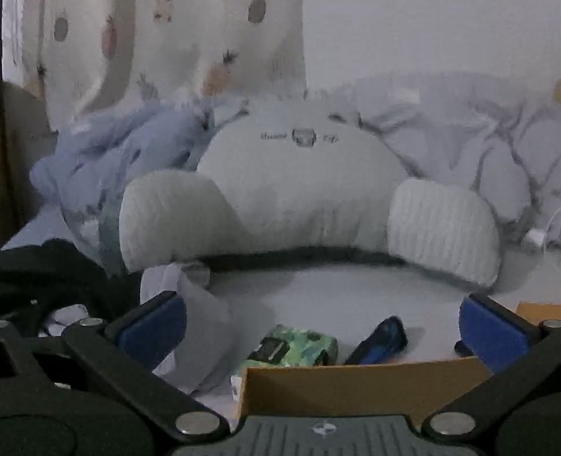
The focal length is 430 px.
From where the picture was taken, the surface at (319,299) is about 2.5ft away.
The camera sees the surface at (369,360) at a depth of 1.8ft.
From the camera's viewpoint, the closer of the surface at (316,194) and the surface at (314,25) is the surface at (316,194).
